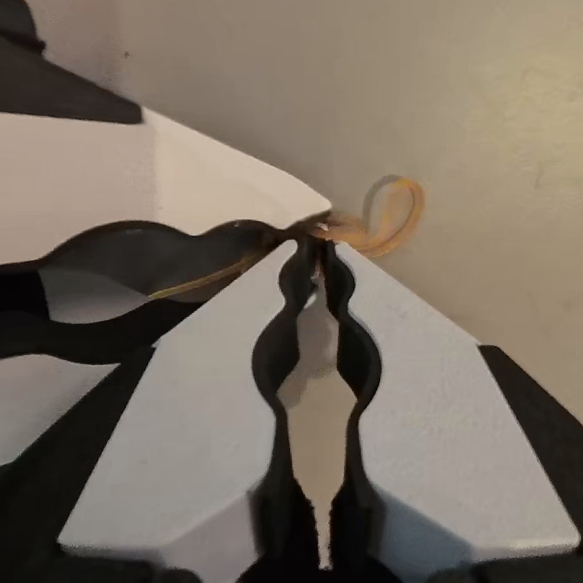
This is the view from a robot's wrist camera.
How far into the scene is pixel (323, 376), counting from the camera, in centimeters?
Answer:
About 17.5cm from the camera.
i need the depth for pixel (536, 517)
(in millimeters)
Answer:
About 65mm.
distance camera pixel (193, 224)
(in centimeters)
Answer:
Depth: 11.4cm.
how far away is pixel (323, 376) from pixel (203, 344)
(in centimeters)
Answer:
roughly 8.4cm
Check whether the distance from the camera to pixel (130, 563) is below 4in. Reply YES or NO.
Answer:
YES.
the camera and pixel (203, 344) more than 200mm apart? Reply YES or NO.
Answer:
NO.
